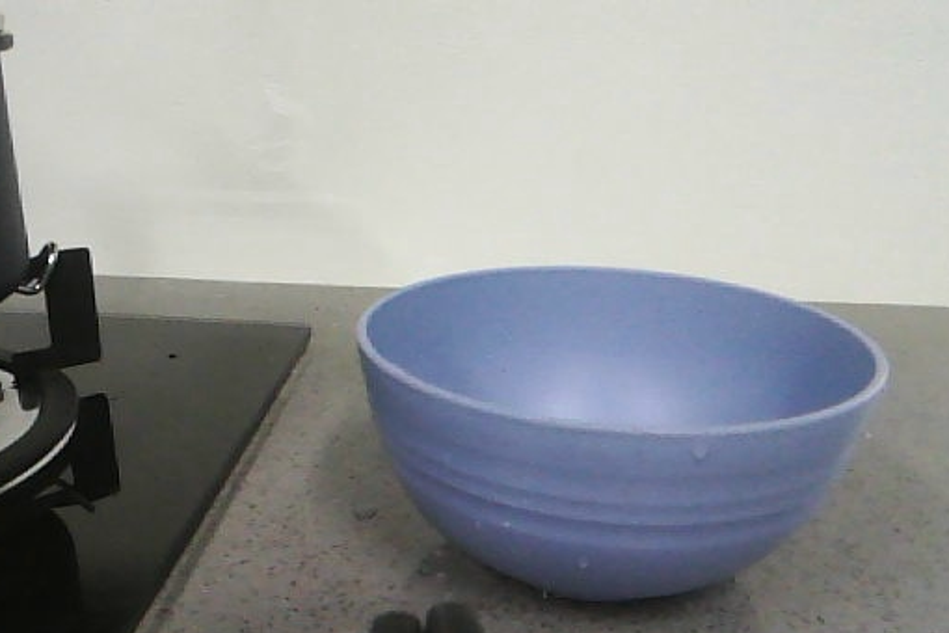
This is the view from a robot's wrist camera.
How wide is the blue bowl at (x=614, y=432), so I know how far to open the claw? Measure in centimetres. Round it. It's about 12 centimetres across.
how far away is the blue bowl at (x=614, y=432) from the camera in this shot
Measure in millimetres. Estimated at 203 millimetres.
